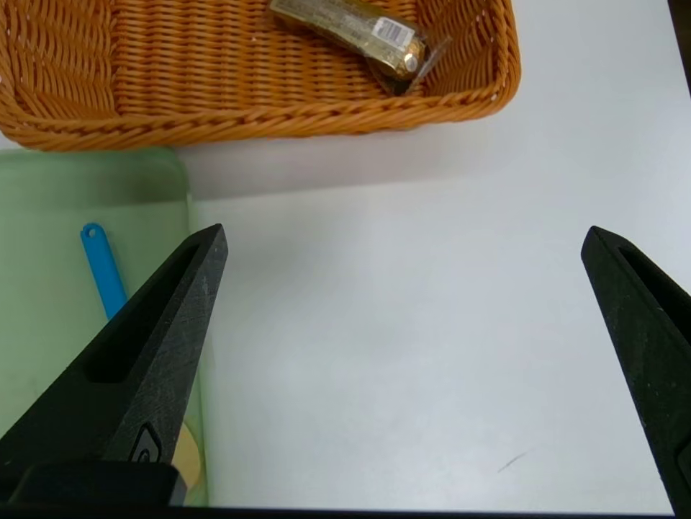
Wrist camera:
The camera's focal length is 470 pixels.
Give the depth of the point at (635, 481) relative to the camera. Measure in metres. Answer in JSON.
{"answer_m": 0.32}
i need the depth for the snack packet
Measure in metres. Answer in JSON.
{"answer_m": 0.31}
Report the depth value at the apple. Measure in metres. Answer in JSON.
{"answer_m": null}
